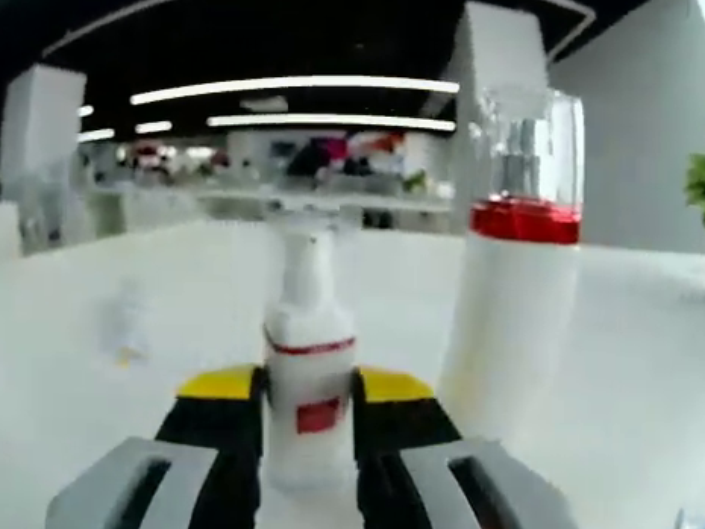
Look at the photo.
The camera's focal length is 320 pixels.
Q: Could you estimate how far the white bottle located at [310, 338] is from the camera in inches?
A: 3.7 inches.
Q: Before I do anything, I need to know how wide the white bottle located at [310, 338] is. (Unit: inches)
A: 1.1 inches.
